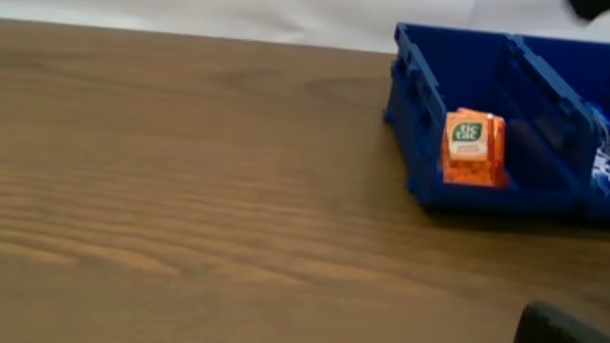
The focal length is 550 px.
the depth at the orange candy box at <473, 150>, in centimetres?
Roughly 39.3 centimetres from the viewpoint.
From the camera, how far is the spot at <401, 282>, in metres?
It's about 0.342 metres away.
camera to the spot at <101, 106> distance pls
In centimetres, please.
Around 45.6 centimetres.
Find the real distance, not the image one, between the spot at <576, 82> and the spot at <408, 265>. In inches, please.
Just about 10.1 inches.
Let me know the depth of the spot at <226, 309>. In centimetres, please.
It's 30.5 centimetres away.
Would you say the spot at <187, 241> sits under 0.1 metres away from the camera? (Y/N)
N.
